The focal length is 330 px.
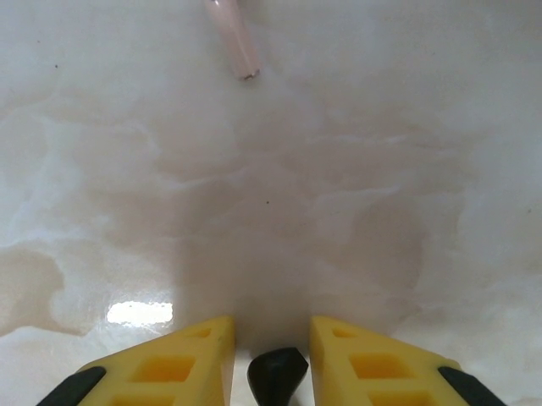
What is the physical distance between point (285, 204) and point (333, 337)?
3.3cm

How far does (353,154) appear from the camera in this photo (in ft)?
0.267

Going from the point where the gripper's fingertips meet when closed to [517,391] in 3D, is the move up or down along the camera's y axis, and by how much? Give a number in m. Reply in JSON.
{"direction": "down", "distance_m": 0.019}

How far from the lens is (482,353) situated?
3.70 inches

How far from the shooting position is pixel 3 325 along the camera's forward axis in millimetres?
93

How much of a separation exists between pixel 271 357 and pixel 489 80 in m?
0.089

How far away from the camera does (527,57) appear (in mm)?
76

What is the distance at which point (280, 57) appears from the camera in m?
0.076

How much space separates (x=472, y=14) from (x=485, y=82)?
1.5 cm

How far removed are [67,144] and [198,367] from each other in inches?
2.42

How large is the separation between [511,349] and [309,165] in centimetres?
7.9

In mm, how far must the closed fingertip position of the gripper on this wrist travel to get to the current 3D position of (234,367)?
16

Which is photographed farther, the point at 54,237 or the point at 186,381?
the point at 54,237

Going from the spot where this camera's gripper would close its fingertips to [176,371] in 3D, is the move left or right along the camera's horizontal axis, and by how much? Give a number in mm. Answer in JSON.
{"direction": "left", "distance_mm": 21}

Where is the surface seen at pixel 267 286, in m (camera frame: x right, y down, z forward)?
(-0.001, 0.021, 0.090)

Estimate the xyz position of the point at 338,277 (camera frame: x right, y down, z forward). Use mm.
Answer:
(18, 19, 89)

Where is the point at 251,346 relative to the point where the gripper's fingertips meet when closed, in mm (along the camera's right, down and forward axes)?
(-6, 4, 1)

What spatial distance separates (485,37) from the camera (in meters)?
0.075

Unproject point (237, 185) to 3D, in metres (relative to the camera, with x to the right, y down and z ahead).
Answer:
(-0.008, -0.005, 0.083)

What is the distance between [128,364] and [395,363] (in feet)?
0.180

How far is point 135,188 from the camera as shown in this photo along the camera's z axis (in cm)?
8.4

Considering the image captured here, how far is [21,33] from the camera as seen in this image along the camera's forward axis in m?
0.076

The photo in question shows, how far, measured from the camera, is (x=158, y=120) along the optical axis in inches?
3.14

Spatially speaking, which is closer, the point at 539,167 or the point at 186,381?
the point at 186,381
